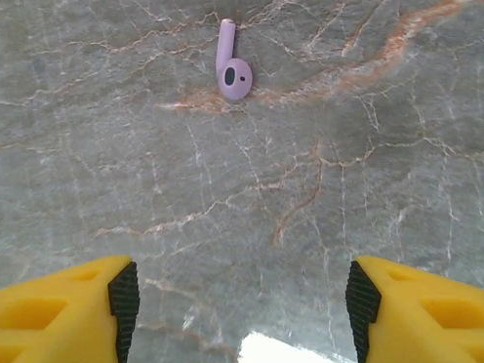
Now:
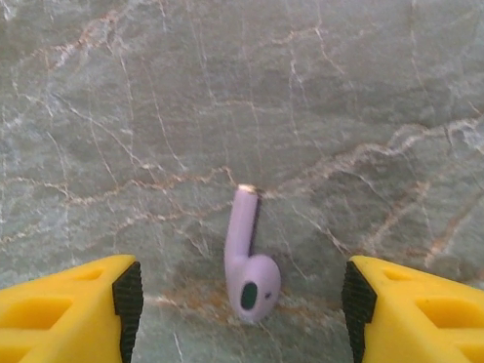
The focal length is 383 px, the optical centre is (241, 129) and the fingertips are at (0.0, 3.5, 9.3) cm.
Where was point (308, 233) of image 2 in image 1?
[269, 47]
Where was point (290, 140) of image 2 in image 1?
out of view
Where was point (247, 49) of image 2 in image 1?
out of view
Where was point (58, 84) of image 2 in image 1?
out of view
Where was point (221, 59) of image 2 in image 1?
out of view
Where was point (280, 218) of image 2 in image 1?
[251, 40]
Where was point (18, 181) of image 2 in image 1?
[71, 44]
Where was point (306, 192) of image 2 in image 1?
[267, 20]
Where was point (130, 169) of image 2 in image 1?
[149, 23]
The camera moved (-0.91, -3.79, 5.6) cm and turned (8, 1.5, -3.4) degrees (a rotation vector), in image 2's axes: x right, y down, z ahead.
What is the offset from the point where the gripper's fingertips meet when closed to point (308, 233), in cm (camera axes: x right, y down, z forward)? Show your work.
In image 1: (269, 47)
Lens distortion: small
Corrected for the turn = (269, 47) rotated by (-8, -1.5, 3.4) degrees = (262, 103)
Disparity in y = 103 − 233 = -130 px
Pixels from centre = 103 − 129 = -26 px
Depth = (focal length × move down − pixels from centre × move ahead) / disparity = (383 × (-3.79) − (-26) × 5.6) / (-130) = (-1451.57 − (-145.6)) / (-130) = -1305.97 / (-130) = 10.0 cm
Right of the camera = (x − centre x) × depth / focal length = (308 − 241) × 10.0 / 383 = 1.7 cm
Down from the camera = (y − centre y) × depth / focal length = (233 − 129) × 10.0 / 383 = 2.7 cm
From the fingertips = (right, down, depth) − fingertips = (1.7, 2.7, 10.0) − (0.0, 3.5, 9.3) = (1.7, -0.8, 0.7) cm
Between the fingers? maybe
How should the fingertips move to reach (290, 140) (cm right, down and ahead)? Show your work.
In image 1: out of view, so can't triangulate
Depth by eye ≈ 10.5 cm
Right of the camera = (x − centre x) × depth / focal length = (290 − 241) × 10.5 / 383 = 1.3 cm
Down from the camera = (y − centre y) × depth / focal length = (140 − 129) × 10.5 / 383 = 0.3 cm
From the fingertips = (right, down, depth) − fingertips = (1.3, 0.3, 10.5) − (0.0, 3.5, 9.3) = (1.3, -3.2, 1.2) cm
Between the fingers? no
